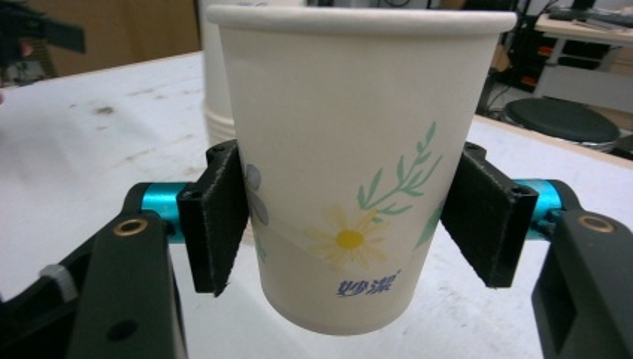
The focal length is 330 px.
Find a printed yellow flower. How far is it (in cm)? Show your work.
Position in the image: (345, 244)
Edges: (308, 237), (382, 240)
Size in pixels = √((382 − 308)² + (240 − 237)²) = 74 px
Physical size ≈ 1.8 cm
Distance = focal length × physical size / size in pixels = 330 × 1.8 / 74 = 8.0 cm
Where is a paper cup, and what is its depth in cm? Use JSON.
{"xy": [357, 81], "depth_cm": 5.8}
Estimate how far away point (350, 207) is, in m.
0.071
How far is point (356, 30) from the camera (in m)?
0.053
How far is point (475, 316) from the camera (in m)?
0.198
